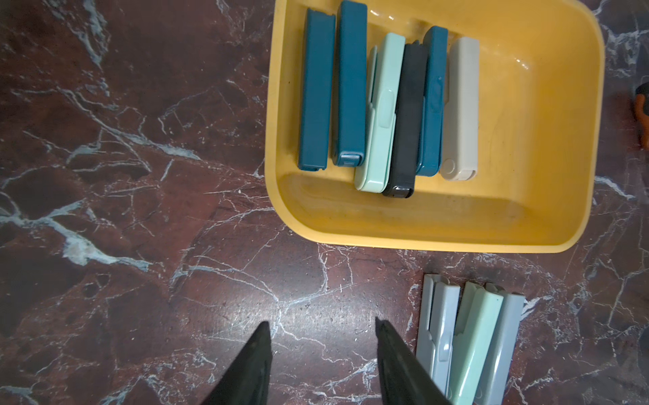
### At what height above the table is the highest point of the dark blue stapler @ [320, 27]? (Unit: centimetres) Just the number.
3.7

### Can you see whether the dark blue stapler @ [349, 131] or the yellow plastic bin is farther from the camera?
yellow plastic bin

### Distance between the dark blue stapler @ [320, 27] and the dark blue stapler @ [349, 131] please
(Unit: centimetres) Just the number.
9.1

